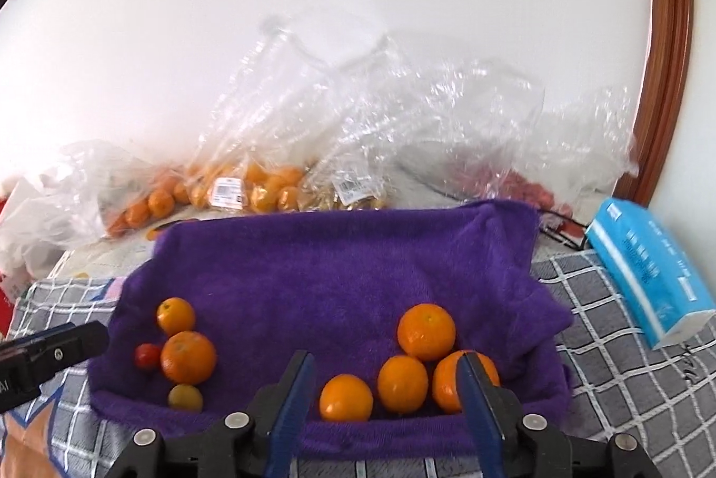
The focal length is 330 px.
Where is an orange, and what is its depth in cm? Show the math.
Pixel: (427, 327)
Edge pixels: (397, 332), (455, 332)
Span in the image = 455 - 397 = 58 px
Actual span ≈ 3.9 cm
Distance from the camera = focal length * actual span / span in the image = 330 * 3.9 / 58 = 22.2 cm
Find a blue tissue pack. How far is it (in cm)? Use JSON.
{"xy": [664, 291], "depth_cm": 20.2}
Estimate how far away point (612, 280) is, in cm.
26.5
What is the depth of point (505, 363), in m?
0.212
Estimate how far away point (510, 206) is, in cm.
30.4
